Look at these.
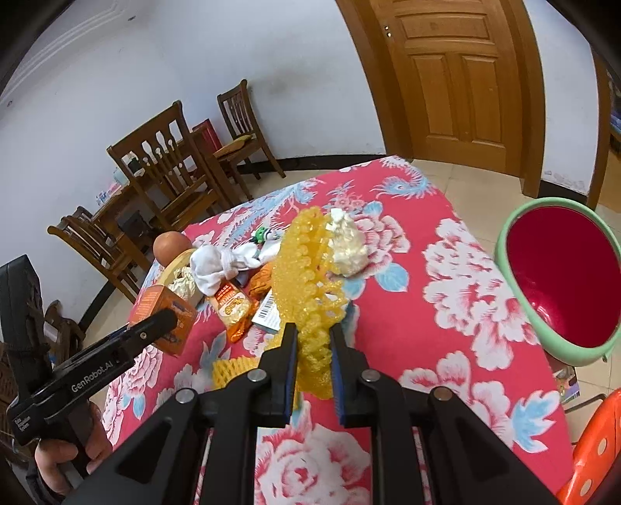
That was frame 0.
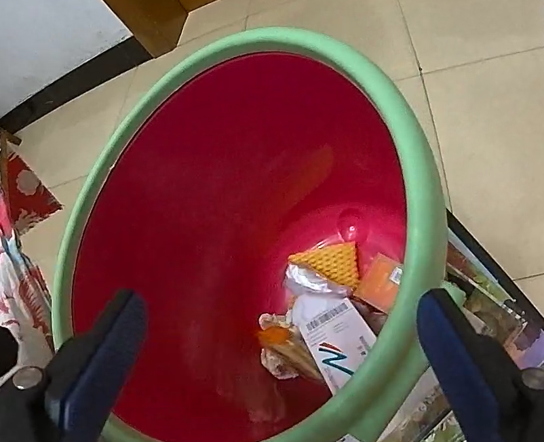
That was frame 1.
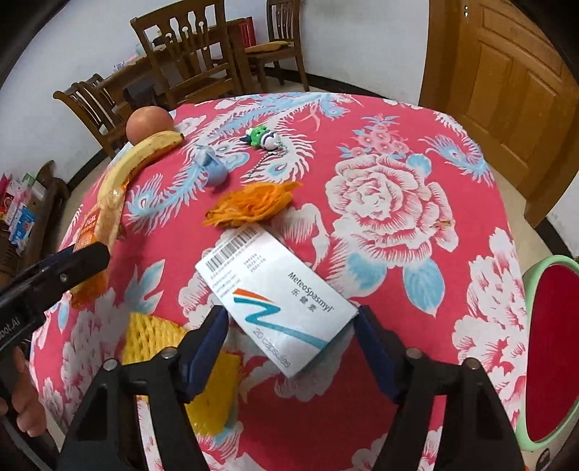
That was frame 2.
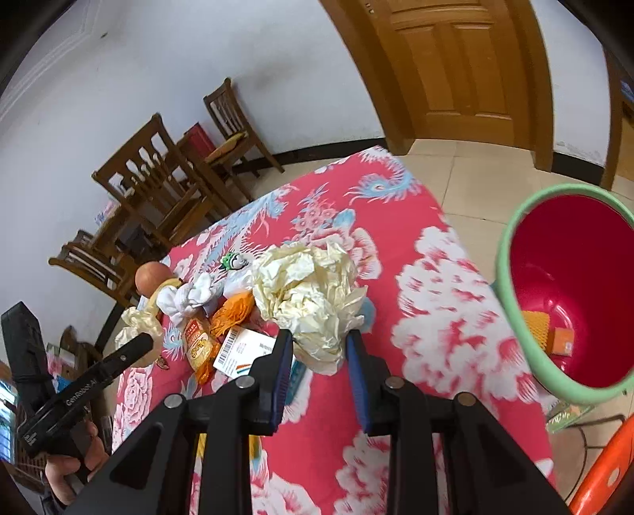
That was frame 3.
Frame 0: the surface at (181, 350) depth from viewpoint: 17.7 cm
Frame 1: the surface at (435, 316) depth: 10.2 cm
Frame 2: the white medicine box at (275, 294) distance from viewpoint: 11.4 cm
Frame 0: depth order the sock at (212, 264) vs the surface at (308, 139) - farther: The surface at (308, 139)
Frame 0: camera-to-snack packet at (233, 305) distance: 24.8 cm
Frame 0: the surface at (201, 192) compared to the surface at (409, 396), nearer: The surface at (409, 396)
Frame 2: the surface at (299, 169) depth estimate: 18.7 cm
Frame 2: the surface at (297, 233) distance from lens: 15.5 cm
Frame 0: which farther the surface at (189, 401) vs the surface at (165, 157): The surface at (165, 157)
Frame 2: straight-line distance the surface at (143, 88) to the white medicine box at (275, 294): 239.6 cm
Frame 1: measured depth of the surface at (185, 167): 31.5 cm
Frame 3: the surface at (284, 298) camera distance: 12.8 cm
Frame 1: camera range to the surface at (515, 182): 65.5 cm
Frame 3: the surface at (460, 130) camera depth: 106.3 cm
